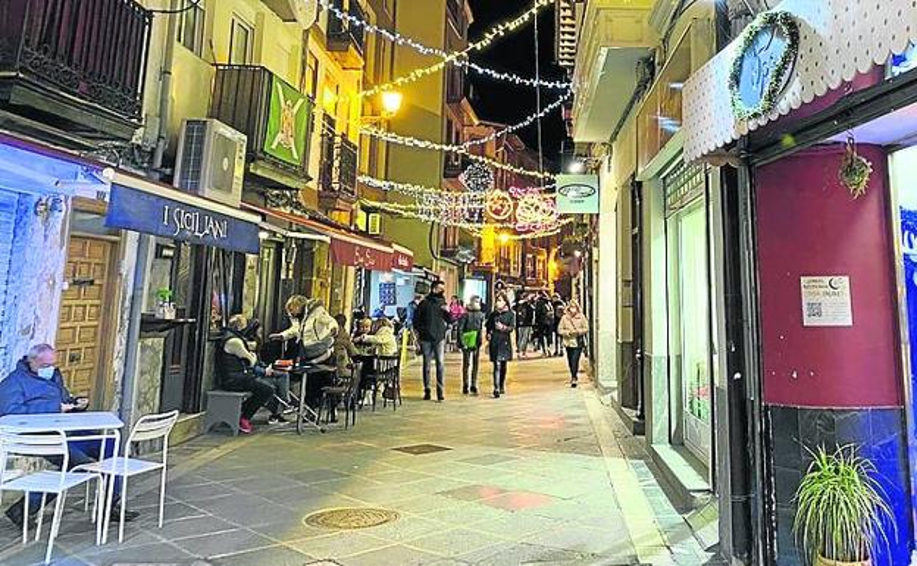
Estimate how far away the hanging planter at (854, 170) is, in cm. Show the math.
Endpoints: (850, 135), (857, 198)
True size ≈ 35.7 cm
Size in the image = √((857 − 850)² + (198 − 135)²) = 63 px
Focal length ≈ 630 px
Distance from the camera = focal length × true size / size in the image = 630 × 35.7 / 63 = 357.0 cm
